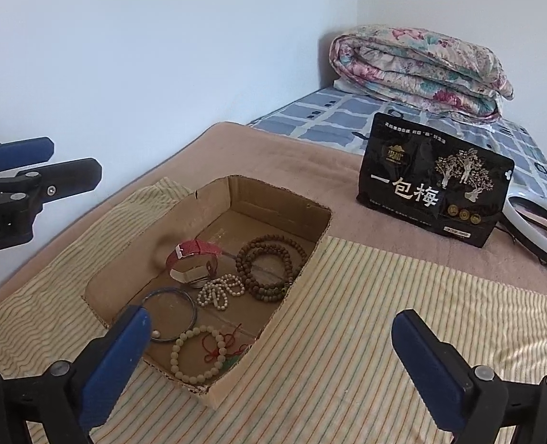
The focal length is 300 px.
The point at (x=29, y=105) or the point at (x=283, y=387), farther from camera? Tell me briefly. The point at (x=29, y=105) lies farther out.
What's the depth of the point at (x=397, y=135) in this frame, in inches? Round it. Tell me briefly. 16 inches.
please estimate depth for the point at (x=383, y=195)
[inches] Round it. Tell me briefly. About 17 inches from the camera.
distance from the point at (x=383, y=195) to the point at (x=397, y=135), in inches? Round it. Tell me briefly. approx 4 inches
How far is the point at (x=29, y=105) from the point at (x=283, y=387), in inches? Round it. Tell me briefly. It's about 20 inches.
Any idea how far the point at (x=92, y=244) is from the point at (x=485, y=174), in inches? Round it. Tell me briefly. Straight line: 24 inches.
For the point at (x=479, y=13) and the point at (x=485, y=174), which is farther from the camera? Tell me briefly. The point at (x=479, y=13) is deeper.
